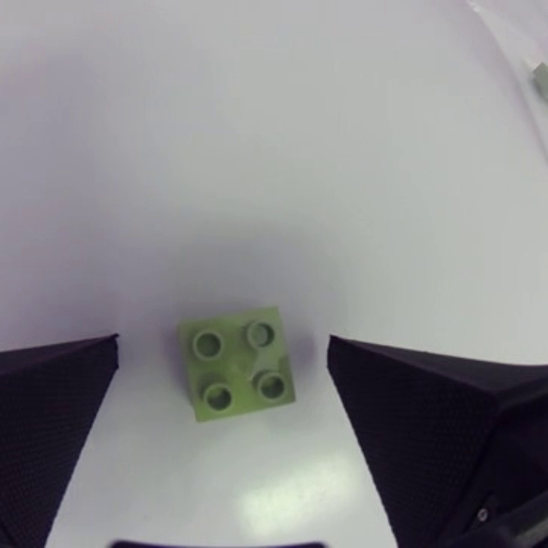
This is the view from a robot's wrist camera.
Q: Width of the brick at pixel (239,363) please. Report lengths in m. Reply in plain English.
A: In reality, the brick at pixel (239,363) is 0.032 metres wide.
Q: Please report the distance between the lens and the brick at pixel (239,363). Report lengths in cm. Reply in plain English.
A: In camera coordinates, the brick at pixel (239,363) has a depth of 10.3 centimetres.
